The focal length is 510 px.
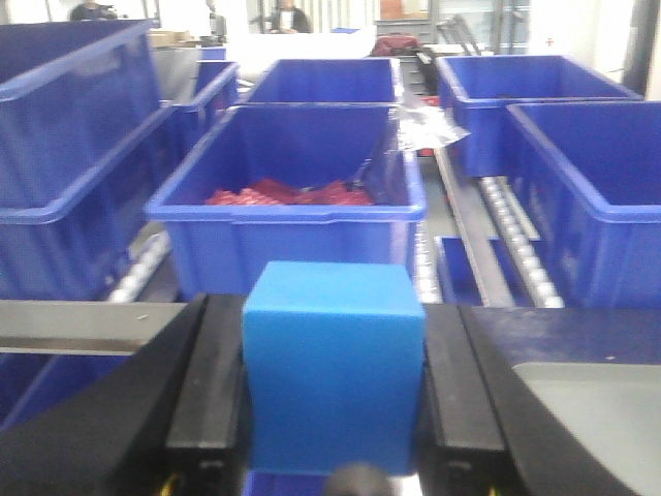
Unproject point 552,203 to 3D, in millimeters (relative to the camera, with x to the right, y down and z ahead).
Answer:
(351, -34, 771)

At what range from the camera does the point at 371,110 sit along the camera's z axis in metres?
0.992

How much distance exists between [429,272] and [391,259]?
152 mm

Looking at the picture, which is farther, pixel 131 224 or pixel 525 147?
pixel 525 147

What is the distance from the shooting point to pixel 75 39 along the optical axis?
912 millimetres

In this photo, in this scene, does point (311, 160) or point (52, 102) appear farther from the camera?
point (311, 160)

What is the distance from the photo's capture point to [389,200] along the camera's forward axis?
853 millimetres

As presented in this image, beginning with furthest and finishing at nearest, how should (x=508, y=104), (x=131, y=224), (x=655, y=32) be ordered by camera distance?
(x=655, y=32), (x=508, y=104), (x=131, y=224)

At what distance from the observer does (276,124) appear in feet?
3.340

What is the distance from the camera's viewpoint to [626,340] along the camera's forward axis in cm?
57.4

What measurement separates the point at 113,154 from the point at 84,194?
11.3 cm

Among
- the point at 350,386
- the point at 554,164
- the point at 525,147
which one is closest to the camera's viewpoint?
the point at 350,386

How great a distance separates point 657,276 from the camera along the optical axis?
2.053ft

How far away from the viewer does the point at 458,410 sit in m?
0.083

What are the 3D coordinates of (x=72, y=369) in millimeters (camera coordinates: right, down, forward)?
(-500, 293, 1050)

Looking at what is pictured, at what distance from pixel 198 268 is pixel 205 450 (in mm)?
614

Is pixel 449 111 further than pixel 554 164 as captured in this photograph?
Yes

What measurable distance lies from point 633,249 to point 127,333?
66.8 centimetres

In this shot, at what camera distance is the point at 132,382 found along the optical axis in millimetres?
82

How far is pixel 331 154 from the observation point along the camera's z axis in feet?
3.395

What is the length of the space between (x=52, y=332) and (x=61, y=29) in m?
0.534

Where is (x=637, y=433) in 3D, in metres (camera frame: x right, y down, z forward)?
(0.270, 0.175, 0.433)

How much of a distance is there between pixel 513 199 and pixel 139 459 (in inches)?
40.23
